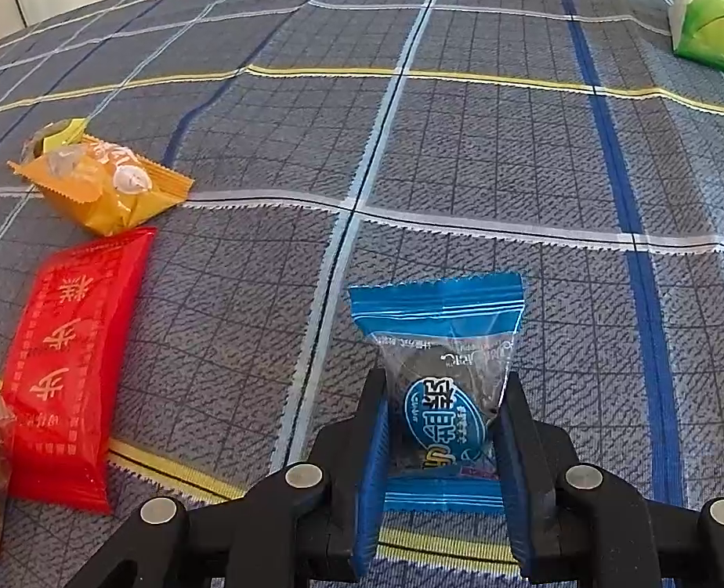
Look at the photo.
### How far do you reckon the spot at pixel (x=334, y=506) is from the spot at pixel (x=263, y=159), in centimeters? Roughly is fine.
17 centimeters or so.

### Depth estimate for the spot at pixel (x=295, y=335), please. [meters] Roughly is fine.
Maybe 0.15 meters.

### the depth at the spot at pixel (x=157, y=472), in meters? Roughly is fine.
It's roughly 0.13 meters from the lens.

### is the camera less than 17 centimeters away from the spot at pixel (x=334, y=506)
Yes.

